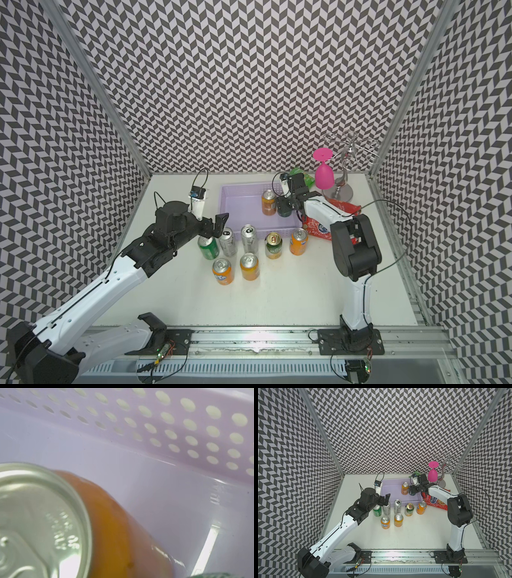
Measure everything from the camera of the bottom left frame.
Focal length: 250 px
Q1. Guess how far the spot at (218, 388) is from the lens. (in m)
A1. About 0.13 m

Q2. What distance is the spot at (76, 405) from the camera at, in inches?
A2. About 8 in

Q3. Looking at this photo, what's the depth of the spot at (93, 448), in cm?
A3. About 23 cm

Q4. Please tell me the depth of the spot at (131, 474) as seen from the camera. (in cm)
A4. About 21 cm

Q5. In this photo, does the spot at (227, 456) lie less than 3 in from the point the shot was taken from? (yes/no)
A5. No

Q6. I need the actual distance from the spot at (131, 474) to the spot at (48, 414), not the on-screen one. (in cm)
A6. About 8 cm

